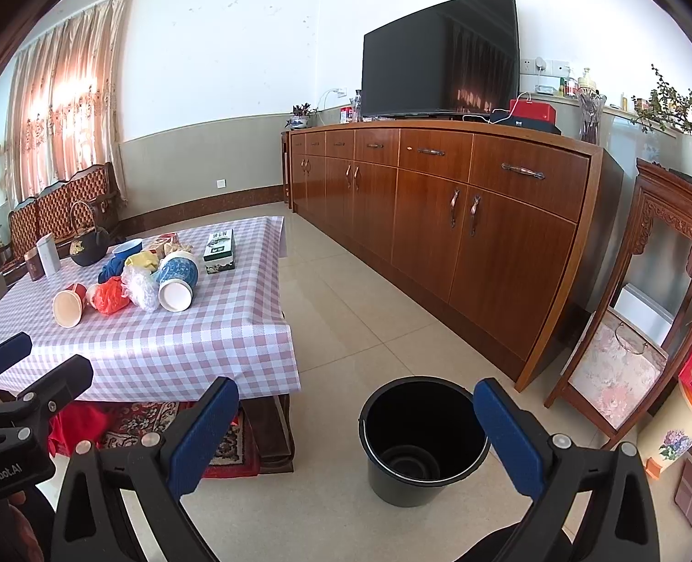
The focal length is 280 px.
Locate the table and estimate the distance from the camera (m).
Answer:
(191,344), 0.327 m

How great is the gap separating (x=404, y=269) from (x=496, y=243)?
1.663ft

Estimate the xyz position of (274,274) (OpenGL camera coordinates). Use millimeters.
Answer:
(-137, 13, -527)

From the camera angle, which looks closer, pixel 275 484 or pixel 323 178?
pixel 275 484

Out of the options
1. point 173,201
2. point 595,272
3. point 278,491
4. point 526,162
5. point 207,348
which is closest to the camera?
point 207,348

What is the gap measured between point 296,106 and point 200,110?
97.3cm

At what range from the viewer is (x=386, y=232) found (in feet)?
4.272

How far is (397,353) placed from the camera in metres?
0.942

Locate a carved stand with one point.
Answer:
[650, 312]

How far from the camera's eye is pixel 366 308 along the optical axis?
3.901 feet

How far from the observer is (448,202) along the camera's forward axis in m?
0.908

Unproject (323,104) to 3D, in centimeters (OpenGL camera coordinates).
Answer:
(-23.9, 177.5, -242.3)

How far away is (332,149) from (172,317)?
1.506m

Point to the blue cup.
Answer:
[178, 280]

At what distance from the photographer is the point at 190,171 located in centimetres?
238.1

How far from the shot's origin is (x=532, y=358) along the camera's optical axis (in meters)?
0.695

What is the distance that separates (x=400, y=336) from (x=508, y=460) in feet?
3.212

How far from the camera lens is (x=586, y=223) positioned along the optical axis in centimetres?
48.2

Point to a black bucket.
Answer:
(423, 440)

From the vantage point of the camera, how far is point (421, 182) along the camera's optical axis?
1.002 metres
